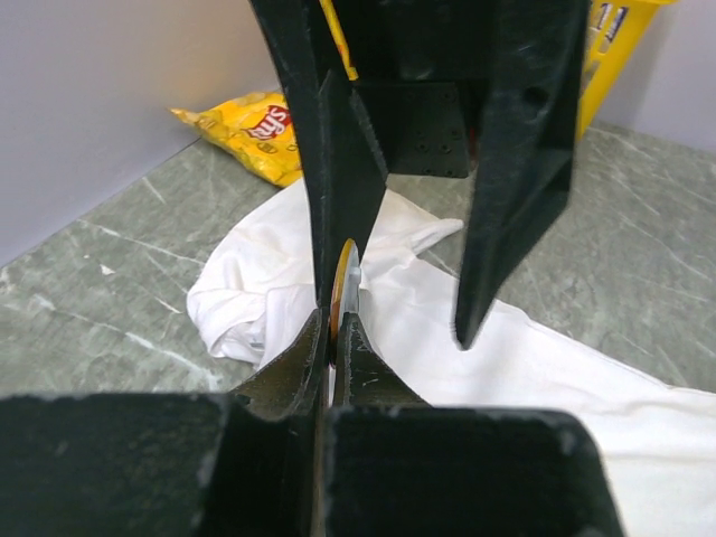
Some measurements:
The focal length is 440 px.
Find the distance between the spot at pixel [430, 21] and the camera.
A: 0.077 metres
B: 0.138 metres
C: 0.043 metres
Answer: B
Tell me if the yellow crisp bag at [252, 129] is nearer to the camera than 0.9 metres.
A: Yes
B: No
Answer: A
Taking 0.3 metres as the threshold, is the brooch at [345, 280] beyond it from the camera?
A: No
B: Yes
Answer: A
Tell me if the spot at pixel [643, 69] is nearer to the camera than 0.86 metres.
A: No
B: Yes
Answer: B
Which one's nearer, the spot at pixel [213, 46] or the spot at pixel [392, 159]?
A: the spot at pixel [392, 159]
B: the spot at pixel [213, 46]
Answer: A
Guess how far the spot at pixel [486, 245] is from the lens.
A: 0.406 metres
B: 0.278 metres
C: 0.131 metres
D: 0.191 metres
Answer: C
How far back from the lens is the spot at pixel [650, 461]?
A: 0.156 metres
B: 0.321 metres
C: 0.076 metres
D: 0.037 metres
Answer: B
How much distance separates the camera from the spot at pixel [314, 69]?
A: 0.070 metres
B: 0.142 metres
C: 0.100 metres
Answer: B
